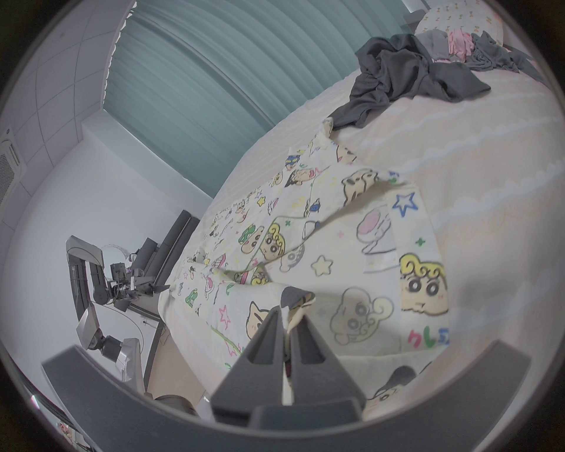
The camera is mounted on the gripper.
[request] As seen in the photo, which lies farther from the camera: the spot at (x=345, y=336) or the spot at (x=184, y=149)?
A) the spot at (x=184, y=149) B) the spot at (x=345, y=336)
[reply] A
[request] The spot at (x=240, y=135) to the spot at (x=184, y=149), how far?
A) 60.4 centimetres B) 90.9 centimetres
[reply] B
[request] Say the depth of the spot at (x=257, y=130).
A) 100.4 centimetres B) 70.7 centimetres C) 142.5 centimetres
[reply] C
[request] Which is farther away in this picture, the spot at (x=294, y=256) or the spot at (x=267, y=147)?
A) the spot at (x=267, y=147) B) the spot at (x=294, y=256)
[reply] A
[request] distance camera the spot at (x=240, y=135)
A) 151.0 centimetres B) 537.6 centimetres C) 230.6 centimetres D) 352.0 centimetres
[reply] A
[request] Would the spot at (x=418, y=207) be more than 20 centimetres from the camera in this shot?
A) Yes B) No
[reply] B
